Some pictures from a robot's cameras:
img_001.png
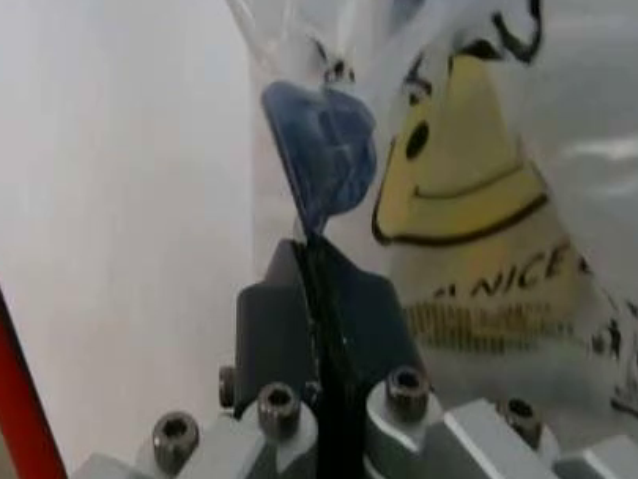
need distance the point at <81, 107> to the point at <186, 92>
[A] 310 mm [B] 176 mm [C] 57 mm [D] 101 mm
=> [B] 176 mm
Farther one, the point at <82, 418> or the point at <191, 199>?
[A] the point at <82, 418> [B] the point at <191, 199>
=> [A] the point at <82, 418>
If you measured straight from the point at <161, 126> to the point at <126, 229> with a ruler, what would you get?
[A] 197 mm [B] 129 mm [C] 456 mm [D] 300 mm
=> [B] 129 mm
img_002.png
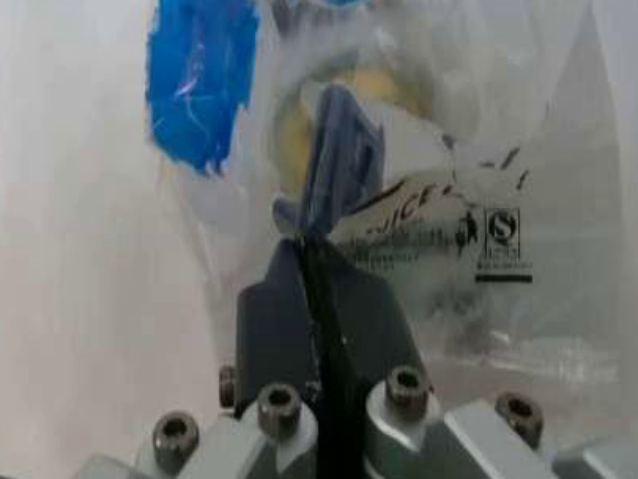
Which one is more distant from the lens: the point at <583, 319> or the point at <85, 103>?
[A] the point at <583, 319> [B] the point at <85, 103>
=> [B] the point at <85, 103>
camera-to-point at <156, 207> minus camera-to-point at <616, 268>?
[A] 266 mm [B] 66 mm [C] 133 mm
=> [C] 133 mm
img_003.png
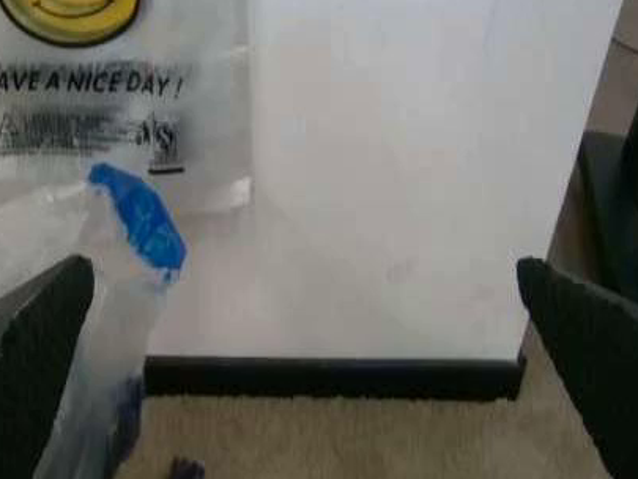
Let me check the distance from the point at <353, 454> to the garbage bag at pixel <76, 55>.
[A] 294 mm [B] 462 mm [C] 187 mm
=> [B] 462 mm
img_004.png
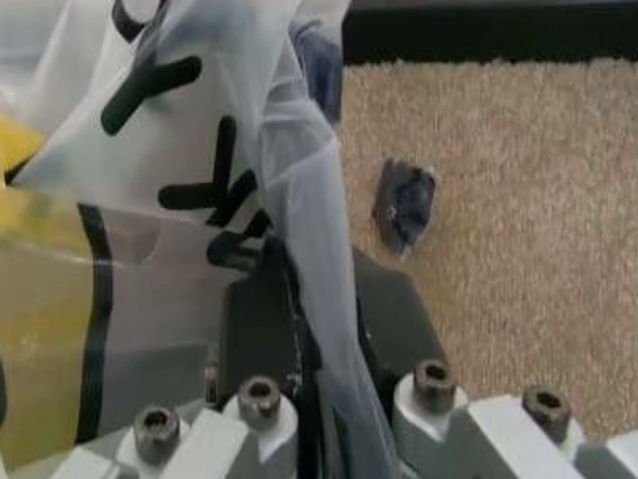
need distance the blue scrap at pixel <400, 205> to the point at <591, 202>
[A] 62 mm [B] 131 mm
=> [B] 131 mm
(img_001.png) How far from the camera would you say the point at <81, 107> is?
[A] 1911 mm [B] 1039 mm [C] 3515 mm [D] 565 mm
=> [D] 565 mm
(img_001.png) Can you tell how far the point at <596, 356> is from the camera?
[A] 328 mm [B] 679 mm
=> [A] 328 mm
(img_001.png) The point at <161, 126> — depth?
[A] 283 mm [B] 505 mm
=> [B] 505 mm
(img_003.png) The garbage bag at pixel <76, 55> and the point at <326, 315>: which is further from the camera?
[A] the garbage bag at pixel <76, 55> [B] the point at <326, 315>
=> [B] the point at <326, 315>
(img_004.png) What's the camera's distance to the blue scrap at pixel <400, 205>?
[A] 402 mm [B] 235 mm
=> [A] 402 mm
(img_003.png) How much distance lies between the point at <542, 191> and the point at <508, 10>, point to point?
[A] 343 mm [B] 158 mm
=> [B] 158 mm
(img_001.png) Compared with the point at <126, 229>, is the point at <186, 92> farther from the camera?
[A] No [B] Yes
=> [A] No
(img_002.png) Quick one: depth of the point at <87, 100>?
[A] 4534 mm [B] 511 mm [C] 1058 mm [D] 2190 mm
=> [B] 511 mm
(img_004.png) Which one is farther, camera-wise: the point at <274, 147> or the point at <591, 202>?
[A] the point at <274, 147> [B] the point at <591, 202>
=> [B] the point at <591, 202>
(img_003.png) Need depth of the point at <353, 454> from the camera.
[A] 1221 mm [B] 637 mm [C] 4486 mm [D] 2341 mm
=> [B] 637 mm
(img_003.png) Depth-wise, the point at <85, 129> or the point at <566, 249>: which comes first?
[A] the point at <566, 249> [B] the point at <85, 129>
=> [B] the point at <85, 129>
